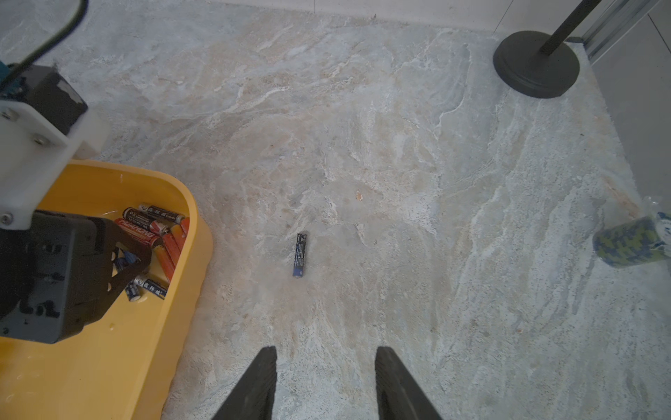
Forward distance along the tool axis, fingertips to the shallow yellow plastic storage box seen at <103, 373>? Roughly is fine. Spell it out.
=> seven centimetres
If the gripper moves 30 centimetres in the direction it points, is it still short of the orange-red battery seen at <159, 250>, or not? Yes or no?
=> no
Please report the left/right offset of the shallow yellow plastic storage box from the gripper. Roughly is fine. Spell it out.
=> twenty centimetres to the left
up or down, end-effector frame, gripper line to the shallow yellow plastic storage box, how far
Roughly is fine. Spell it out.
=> twelve centimetres down
